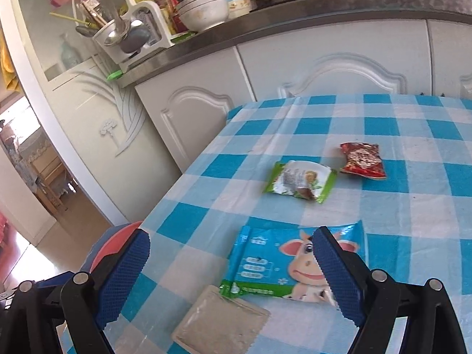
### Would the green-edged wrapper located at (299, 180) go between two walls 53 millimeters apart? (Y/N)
Y.

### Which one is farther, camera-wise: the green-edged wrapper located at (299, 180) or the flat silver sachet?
The green-edged wrapper.

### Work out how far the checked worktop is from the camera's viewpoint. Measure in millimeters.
184 millimeters.

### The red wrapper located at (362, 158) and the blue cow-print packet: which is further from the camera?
The red wrapper.

